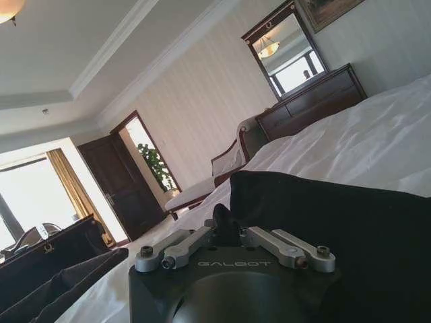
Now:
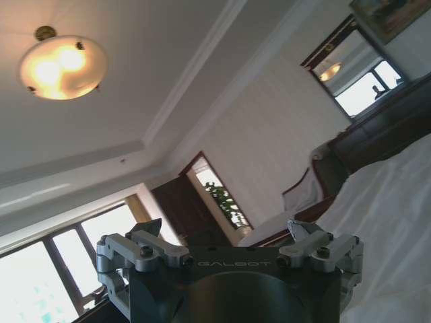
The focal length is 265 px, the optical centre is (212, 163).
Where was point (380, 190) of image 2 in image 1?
[278, 157]
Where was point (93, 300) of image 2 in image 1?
[3, 257]
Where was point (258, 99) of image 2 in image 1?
[198, 65]
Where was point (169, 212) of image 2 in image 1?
[96, 170]
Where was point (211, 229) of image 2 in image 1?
[140, 190]
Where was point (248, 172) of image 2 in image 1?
[182, 137]
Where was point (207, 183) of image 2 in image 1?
[140, 144]
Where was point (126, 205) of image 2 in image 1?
[47, 160]
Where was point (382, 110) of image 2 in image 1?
[304, 92]
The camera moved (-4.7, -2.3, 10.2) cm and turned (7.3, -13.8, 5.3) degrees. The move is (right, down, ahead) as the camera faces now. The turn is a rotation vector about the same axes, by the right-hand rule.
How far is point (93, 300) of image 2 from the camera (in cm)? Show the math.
Match in image 1: (3, 257)
Lens distortion: small
Without the rotation = (3, 257) rotated by (-7.3, 13.8, -5.3) degrees = (93, 296)
Parallax in y = 296 − 300 = -4 px, too small to triangulate
Estimated depth ≈ 408.3 cm
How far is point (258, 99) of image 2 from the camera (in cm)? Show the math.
Match in image 1: (198, 65)
Lens distortion: small
Without the rotation = (198, 65) rotated by (-7.3, 13.8, -5.3) degrees = (254, 100)
Parallax in x = 254 − 258 = -4 px, too small to triangulate
Estimated depth ≈ 388.7 cm
